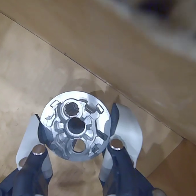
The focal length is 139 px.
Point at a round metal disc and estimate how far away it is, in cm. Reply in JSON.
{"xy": [74, 118], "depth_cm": 10.9}
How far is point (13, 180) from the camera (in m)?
0.075
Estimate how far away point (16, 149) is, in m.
0.191
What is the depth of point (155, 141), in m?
0.169
